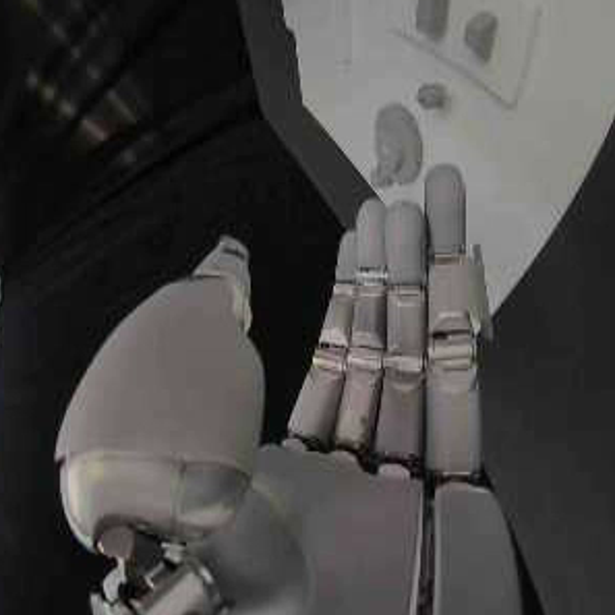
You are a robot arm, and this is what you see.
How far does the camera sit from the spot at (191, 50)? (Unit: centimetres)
91.4cm
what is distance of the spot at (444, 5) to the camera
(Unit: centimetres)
12.1cm
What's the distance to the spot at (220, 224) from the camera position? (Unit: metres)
1.013m
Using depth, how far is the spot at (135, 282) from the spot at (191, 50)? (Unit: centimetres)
81.3cm
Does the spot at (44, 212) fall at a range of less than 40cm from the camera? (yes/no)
no
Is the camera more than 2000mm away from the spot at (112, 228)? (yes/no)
no
